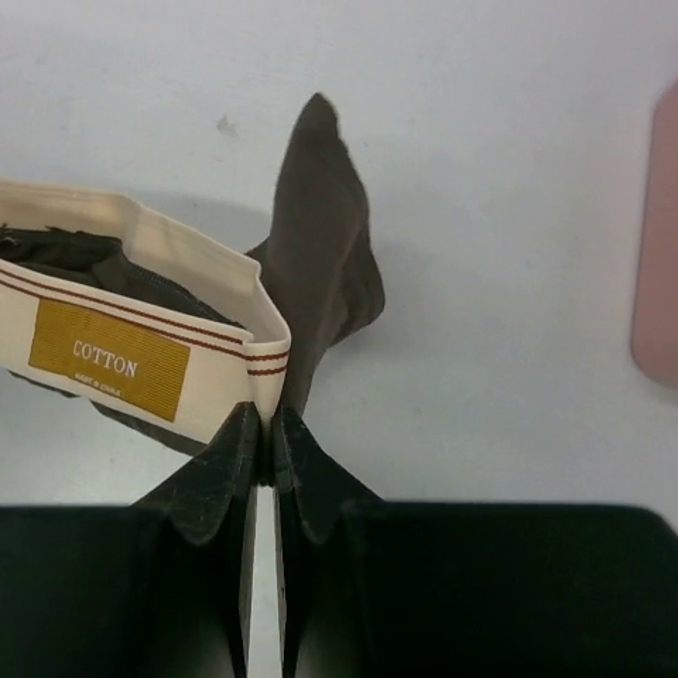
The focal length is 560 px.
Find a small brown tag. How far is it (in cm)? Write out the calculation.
Position in the image: (126, 360)
Edge pixels: (96, 387), (123, 320)
Apparent size = sqrt((123 - 96)^2 + (387 - 320)^2) = 72 px
Physical size: about 2.2 cm
Distance = focal length * physical size / apparent size = 560 * 2.2 / 72 = 17.1 cm
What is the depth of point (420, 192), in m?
0.405
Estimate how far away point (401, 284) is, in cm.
40.0
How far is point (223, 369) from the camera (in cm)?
14.5
